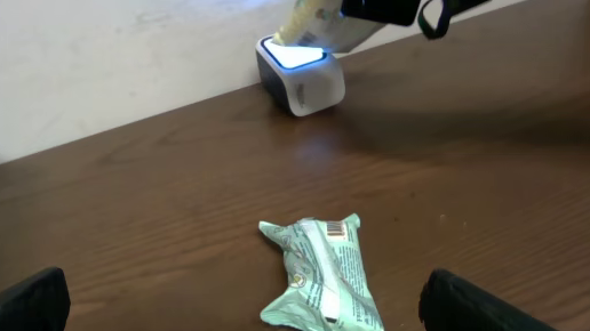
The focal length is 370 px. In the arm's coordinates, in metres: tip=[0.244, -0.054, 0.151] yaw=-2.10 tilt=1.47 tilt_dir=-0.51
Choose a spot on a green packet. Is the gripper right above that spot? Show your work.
Green packet: at (324, 306)
Going straight down, the gripper lands: below the image
Error right in the image ≈ 0.030 m
Error up in the image ≈ 0.084 m
Image right, in the arm's axes = (cos(yaw), sin(yaw)) = (cos(-2.10), sin(-2.10)) = (-0.505, -0.863)
Image up, in the arm's axes = (-sin(yaw), cos(yaw)) = (0.863, -0.505)
Move = error right × image right + error up × image up = 0.030 × (-0.505, -0.863) + 0.084 × (0.863, -0.505) = (0.057, -0.068) m
Goal = tip + move = (0.244, -0.054) + (0.057, -0.068) = (0.301, -0.122) m
Length of the move = √(0.057² + (-0.068)²) = 0.089 m
Lined up (within 0.02 m)? 0.089 ≥ 0.02, so no
